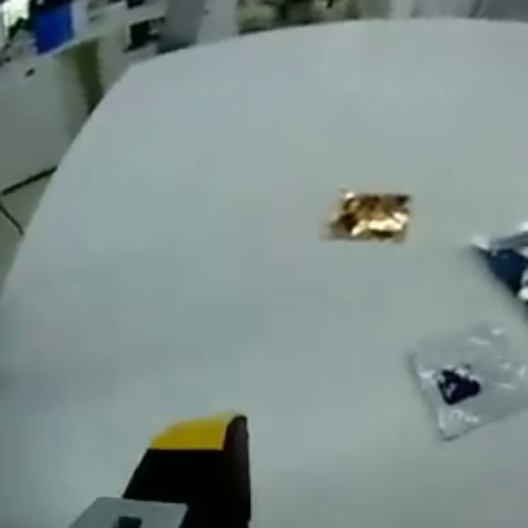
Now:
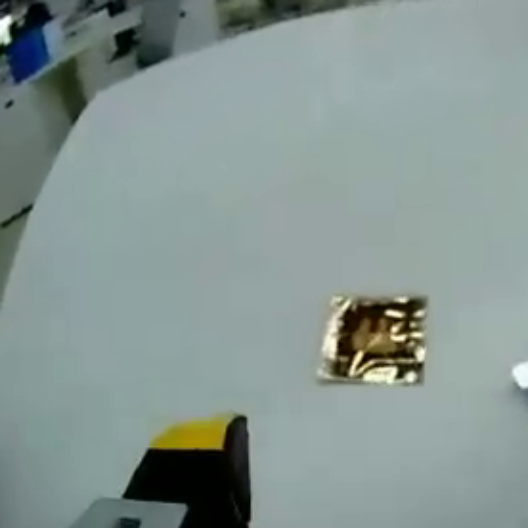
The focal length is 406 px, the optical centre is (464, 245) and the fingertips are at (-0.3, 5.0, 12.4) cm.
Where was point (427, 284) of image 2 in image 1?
[414, 190]
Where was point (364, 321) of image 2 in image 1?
[364, 205]
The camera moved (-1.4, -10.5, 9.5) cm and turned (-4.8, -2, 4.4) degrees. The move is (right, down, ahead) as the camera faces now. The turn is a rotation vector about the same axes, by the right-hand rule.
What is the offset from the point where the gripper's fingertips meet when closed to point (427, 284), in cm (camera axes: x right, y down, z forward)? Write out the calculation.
Same point in image 1: (414, 190)
Lens distortion: small
Corrected for the turn = (414, 190) rotated by (4.8, 2, -4.4) degrees = (422, 159)
Disparity in y = 159 − 284 = -125 px
Pixels from centre = 159 − 245 = -86 px
Depth = (focal length × move down − pixels from centre × move ahead) / disparity = (406 × (-10.5) − (-86) × 9.5) / (-125) = (-4263 − (-817)) / (-125) = -3446 / (-125) = 27.6 cm
Right of the camera = (x − centre x) × depth / focal length = (427 − 464) × 27.6 / 406 = -2.5 cm
Down from the camera = (y − centre y) × depth / focal length = (284 − 245) × 27.6 / 406 = 2.7 cm
From the fingertips = (right, down, depth) − fingertips = (-2.5, 2.7, 27.6) − (-0.3, 5.0, 12.4) = (-2.2, -2.3, 15.2) cm
If I closed now, would that point be between the fingertips? no
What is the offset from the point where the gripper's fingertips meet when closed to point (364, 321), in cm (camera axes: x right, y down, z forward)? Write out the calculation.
Same point in image 1: (364, 205)
Lens distortion: small
Corrected for the turn = (364, 205) rotated by (4.8, 2, -4.4) degrees = (374, 178)
Disparity in y = 178 − 321 = -143 px
Pixels from centre = 178 − 245 = -67 px
Depth = (focal length × move down − pixels from centre × move ahead) / disparity = (406 × (-10.5) − (-67) × 9.5) / (-143) = (-4263 − (-636.5)) / (-143) = -3626.5 / (-143) = 25.4 cm
Right of the camera ≈ -6.5 cm
Down from the camera ≈ 4.9 cm
From the fingertips = (right, down, depth) − fingertips = (-6.5, 4.9, 25.4) − (-0.3, 5.0, 12.4) = (-6.2, -0.1, 13.0) cm
If I closed now, would that point be between the fingertips? no
